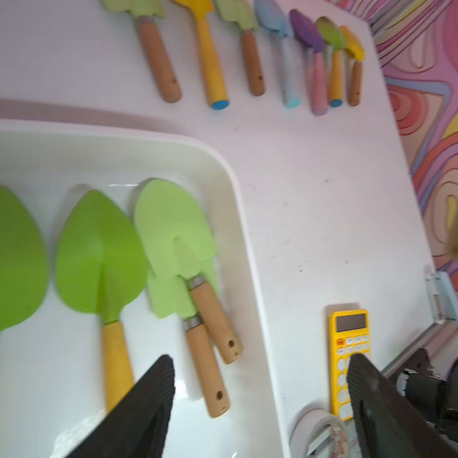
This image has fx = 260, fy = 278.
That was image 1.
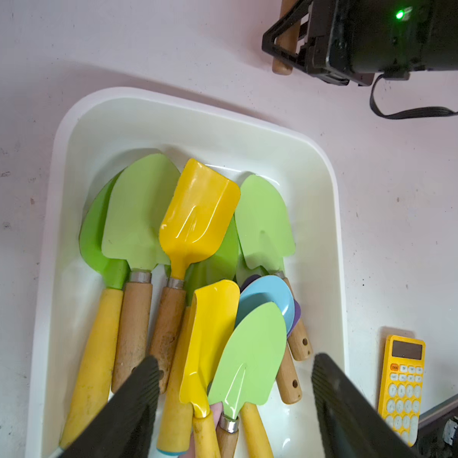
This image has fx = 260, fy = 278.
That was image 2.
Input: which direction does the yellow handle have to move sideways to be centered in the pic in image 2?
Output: right
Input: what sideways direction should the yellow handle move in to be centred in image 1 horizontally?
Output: right
